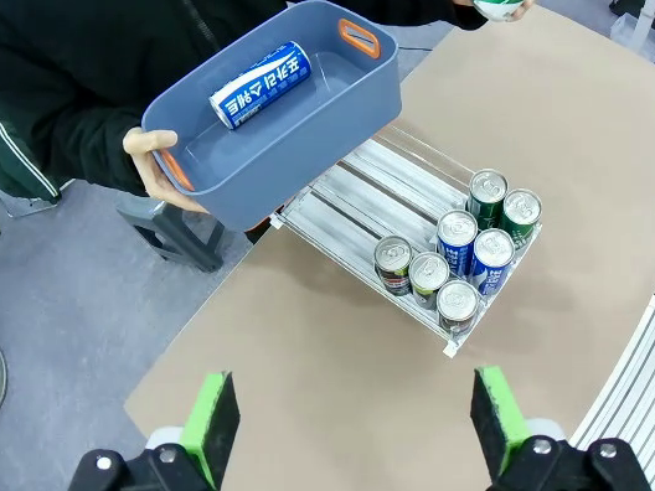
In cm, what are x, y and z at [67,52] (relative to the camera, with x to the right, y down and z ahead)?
(-36.2, -26.1, 50.1)

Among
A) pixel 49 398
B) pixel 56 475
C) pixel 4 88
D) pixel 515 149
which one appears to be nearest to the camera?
pixel 4 88

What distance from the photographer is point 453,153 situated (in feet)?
2.432

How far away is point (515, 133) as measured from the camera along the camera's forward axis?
72.9 centimetres

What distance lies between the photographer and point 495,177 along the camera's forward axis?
0.558 m

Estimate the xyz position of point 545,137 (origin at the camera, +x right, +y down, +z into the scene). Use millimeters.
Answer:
(386, -194, 713)

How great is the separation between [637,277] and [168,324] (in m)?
1.663

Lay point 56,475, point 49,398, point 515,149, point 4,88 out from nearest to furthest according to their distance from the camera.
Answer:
point 4,88
point 515,149
point 56,475
point 49,398

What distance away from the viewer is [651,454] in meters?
0.583

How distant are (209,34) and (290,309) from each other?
1.453 feet

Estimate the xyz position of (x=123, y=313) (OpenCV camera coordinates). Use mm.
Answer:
(-903, 298, 1818)

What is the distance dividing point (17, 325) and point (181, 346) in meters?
1.847

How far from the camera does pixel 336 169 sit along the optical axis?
2.554ft

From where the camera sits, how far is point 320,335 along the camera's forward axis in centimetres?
68.1

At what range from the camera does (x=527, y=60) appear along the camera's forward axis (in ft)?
2.568

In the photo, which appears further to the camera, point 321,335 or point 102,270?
point 102,270

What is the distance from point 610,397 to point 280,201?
2.139ft

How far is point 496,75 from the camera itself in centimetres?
78.3

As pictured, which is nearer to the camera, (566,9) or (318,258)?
(318,258)

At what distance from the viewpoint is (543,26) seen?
80.9 centimetres

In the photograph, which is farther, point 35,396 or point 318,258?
point 35,396

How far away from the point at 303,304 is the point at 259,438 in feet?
0.736

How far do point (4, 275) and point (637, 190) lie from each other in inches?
110.65
